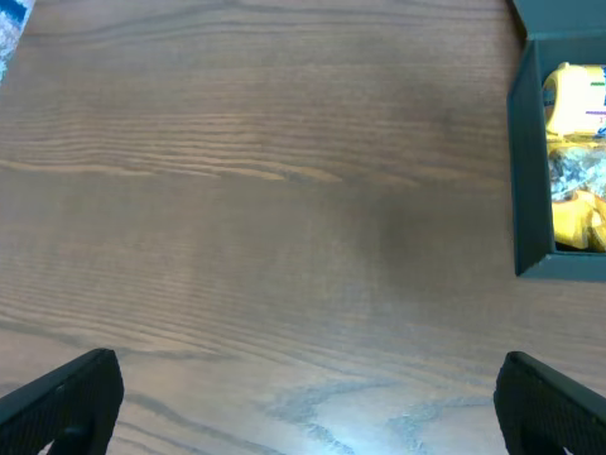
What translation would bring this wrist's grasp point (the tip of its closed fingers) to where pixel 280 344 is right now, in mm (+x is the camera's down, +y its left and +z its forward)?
(74, 20, 282)

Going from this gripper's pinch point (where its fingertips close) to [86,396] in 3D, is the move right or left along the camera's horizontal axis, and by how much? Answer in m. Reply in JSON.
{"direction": "left", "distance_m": 0.043}

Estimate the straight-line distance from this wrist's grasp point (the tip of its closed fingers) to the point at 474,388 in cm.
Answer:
28.8

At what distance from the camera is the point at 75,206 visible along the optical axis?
48.5cm

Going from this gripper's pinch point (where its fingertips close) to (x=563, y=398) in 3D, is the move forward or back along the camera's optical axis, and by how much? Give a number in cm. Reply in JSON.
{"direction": "back", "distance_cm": 2.5}

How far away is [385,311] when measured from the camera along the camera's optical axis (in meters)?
0.364

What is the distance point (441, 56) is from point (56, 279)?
487 mm

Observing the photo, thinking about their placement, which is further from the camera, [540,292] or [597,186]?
[540,292]

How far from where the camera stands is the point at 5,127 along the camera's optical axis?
0.557 m

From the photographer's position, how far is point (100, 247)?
45.8 centimetres

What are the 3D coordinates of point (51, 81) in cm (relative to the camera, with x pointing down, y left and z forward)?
(-20.1, 34.8, 56.3)

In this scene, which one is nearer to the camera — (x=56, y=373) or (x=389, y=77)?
(x=56, y=373)

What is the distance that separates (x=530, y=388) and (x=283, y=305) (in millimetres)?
317

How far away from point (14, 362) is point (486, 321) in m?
0.481

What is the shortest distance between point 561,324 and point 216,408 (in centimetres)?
30.4

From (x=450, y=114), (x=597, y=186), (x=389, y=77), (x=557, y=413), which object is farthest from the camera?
(x=389, y=77)

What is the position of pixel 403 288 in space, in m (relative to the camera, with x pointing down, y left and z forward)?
(0.055, -0.090, 0.366)

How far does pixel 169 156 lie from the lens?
0.473m

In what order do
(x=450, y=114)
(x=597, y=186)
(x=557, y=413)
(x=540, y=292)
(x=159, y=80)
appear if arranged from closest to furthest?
(x=557, y=413)
(x=597, y=186)
(x=540, y=292)
(x=450, y=114)
(x=159, y=80)

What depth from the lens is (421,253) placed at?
1.220ft

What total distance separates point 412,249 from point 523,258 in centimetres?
9.1

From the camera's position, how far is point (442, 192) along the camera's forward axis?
0.384m

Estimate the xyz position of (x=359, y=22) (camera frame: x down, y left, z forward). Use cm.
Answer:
(-23.6, -6.5, 46.8)

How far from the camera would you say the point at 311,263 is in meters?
0.394

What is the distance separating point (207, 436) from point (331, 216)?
232 mm

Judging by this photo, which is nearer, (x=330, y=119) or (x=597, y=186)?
(x=597, y=186)

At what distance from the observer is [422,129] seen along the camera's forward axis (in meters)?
0.409
